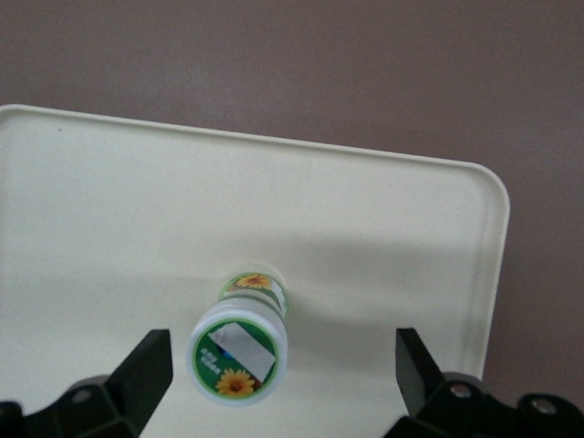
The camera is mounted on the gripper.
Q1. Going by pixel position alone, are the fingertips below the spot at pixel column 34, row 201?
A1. Yep.

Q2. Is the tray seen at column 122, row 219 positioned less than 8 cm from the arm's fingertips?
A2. Nope.

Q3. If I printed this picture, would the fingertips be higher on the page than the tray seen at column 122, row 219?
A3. Nope.

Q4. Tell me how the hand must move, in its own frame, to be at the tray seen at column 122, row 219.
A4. Left: 12.9 cm; up: 2.2 cm; forward: 13.0 cm.

